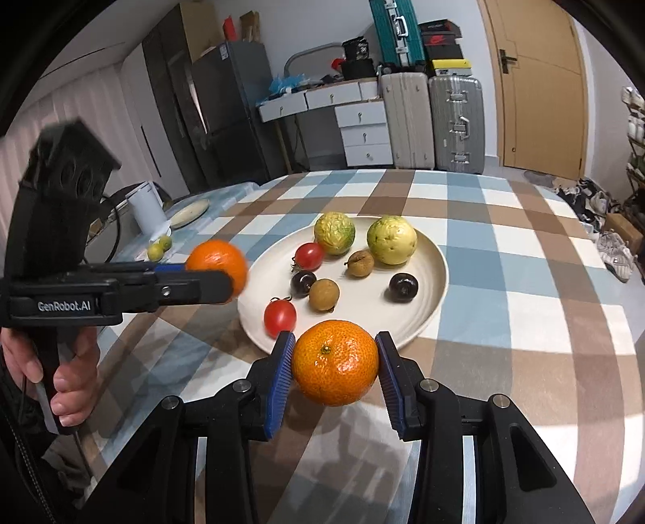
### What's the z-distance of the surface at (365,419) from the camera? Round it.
15 cm

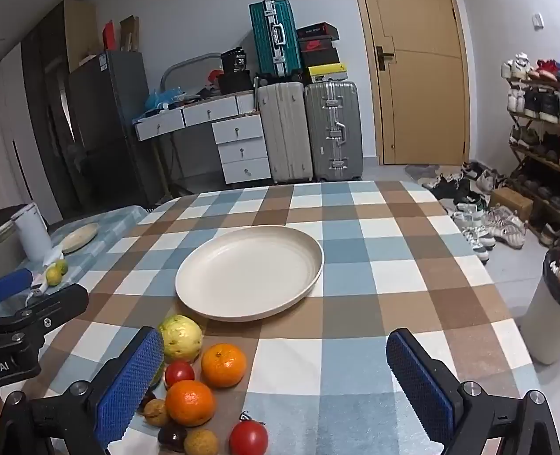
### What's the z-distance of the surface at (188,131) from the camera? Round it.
224 cm

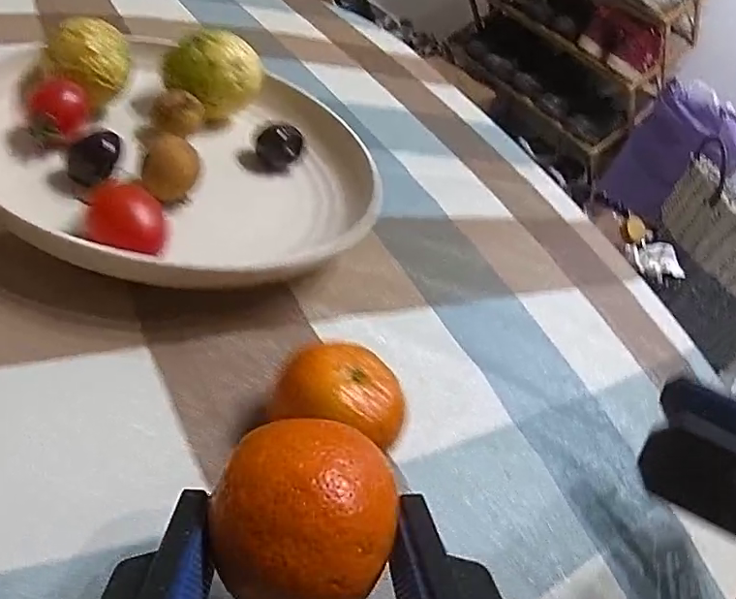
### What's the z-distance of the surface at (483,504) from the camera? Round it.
20 cm

